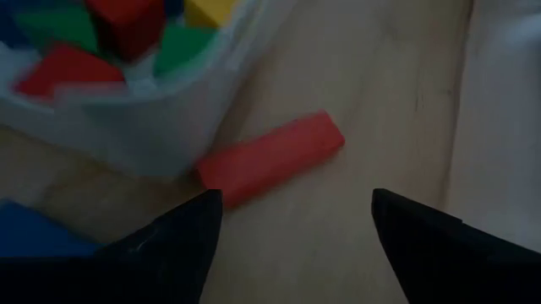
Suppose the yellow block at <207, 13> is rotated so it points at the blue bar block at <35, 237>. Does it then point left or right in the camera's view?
Left.
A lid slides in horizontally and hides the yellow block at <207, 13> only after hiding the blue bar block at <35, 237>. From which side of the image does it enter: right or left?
Left.
